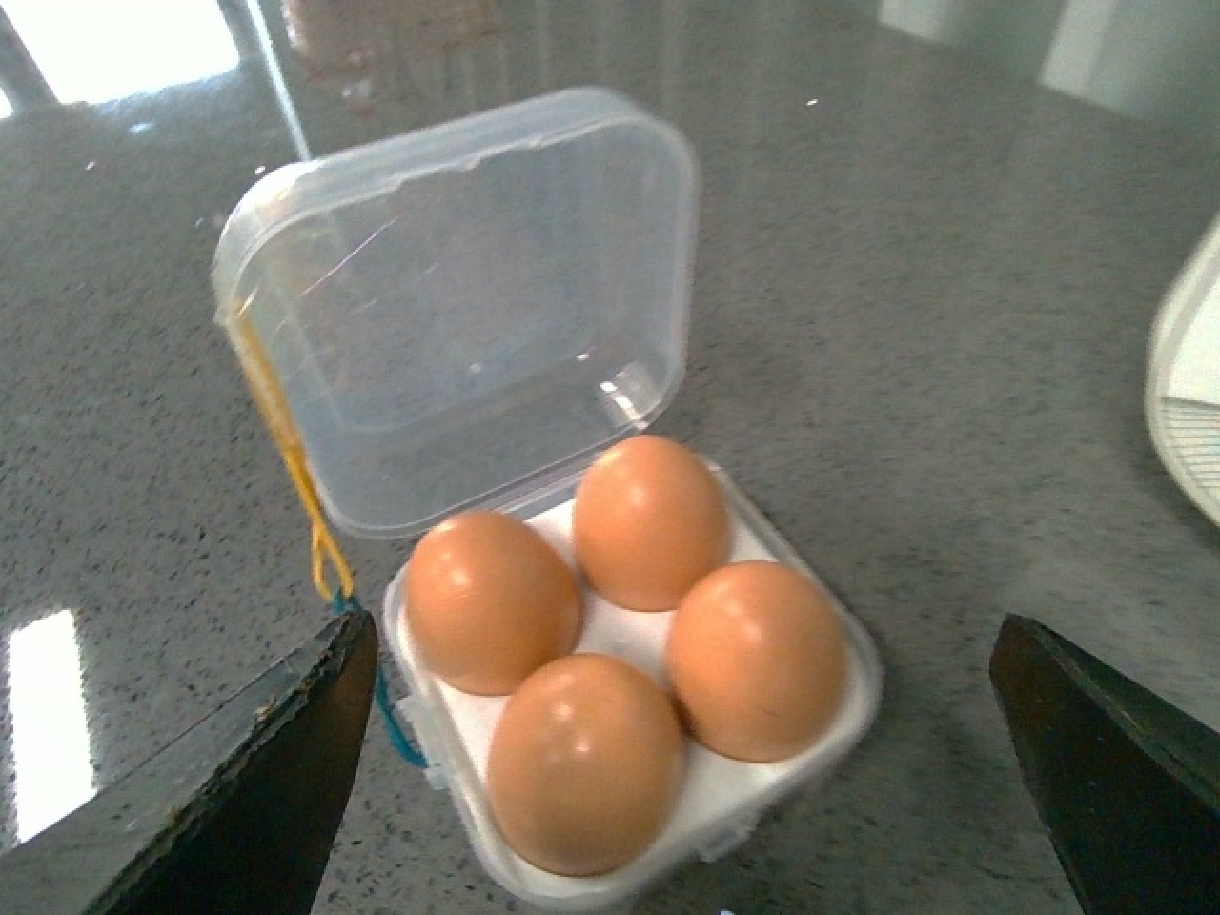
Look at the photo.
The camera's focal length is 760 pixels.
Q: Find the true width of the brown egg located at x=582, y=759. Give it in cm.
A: Looks like 4.1 cm.
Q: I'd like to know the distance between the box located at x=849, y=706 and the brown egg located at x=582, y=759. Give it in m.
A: That's roughly 0.066 m.
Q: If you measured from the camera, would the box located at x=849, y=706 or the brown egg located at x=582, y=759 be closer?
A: The brown egg, I think.
